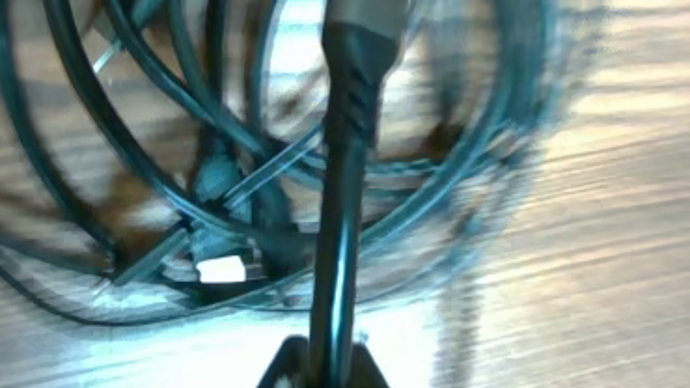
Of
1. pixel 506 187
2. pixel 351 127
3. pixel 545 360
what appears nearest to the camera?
pixel 351 127

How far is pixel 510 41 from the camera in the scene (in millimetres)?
167

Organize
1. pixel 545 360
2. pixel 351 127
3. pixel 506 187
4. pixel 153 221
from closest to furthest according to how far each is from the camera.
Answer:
pixel 351 127 → pixel 153 221 → pixel 506 187 → pixel 545 360

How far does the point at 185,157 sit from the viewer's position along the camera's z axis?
0.515 feet

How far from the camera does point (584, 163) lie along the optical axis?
0.192m

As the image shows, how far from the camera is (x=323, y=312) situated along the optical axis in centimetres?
8.5

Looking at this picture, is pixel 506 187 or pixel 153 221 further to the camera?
pixel 506 187

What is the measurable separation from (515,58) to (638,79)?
0.155 ft

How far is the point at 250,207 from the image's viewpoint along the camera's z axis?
161 millimetres

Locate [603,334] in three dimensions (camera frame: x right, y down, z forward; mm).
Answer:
(91, 49, 218)

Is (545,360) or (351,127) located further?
(545,360)

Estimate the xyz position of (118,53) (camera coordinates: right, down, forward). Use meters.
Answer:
(-0.055, -0.034, 0.144)

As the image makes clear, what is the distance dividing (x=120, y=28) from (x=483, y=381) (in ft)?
0.523

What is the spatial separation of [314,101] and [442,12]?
0.043 m

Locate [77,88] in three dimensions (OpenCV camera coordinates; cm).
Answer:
(-6.4, -2.5, 14.2)

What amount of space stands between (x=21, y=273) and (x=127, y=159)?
4.2cm

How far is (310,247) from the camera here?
164 millimetres

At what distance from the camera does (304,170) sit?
0.533 feet

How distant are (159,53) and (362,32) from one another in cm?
7.3

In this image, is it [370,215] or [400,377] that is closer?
[370,215]

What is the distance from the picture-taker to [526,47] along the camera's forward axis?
16.9 cm

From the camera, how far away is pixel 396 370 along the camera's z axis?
199mm

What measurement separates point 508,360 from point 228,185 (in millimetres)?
116
